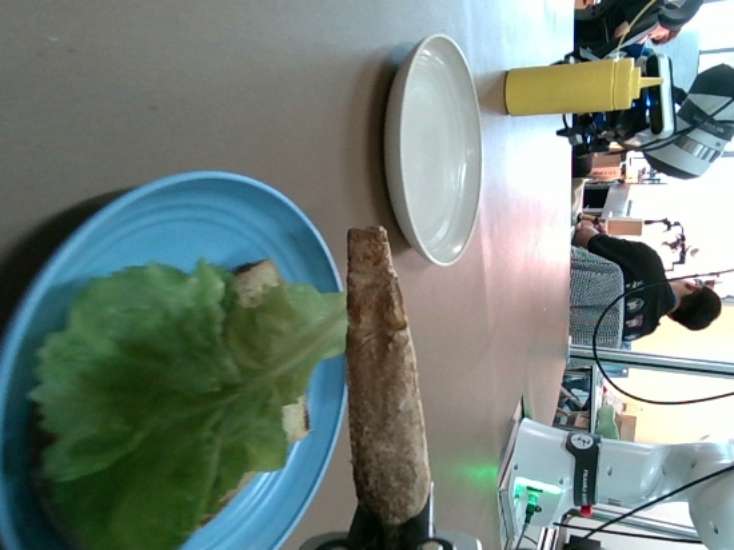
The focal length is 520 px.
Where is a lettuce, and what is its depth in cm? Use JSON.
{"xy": [174, 390], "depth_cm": 20.0}
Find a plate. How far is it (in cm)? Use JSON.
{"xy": [174, 216], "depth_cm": 22.6}
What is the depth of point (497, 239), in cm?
74.4
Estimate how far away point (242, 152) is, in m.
0.27
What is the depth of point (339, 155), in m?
0.35
